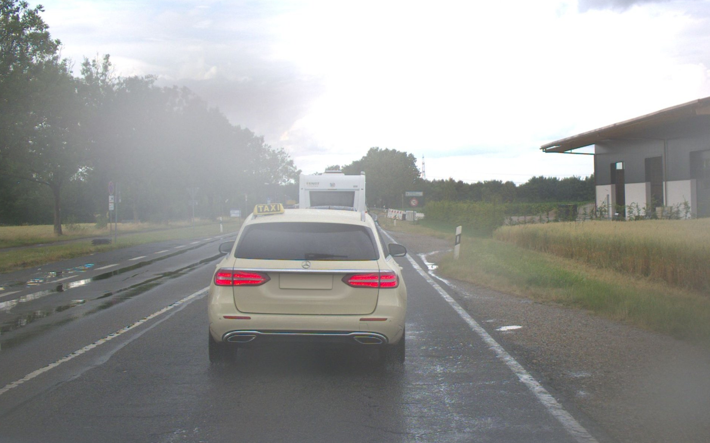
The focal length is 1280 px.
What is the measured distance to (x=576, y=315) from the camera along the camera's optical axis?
18.5 meters

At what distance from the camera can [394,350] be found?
11138 mm

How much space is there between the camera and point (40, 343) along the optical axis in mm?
14573

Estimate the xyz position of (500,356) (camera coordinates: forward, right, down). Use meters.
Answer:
(13.07, 1.49, 1.37)

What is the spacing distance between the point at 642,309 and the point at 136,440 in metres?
10.9

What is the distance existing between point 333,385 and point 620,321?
7.93 metres

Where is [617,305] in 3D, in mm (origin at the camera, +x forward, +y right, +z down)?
(19437, 3976, 1266)

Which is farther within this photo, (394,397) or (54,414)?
(394,397)

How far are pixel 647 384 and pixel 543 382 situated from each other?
115cm

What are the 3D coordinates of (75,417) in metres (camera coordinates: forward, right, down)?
(9.02, -1.97, 1.37)

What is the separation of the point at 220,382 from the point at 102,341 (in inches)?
150

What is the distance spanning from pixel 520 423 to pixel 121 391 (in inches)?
132

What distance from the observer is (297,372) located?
11147 mm

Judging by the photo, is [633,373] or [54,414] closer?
[54,414]

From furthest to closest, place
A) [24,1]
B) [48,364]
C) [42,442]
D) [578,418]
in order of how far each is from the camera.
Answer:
1. [24,1]
2. [48,364]
3. [578,418]
4. [42,442]

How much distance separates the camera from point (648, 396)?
1090cm

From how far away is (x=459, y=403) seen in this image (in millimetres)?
9868

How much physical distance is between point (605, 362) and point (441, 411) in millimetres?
3846

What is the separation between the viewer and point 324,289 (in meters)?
10.9

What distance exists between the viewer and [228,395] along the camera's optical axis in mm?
10416

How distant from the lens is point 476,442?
8.21 m

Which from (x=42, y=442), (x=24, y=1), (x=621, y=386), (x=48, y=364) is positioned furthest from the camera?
(x=24, y=1)

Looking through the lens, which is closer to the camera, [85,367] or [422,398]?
[422,398]
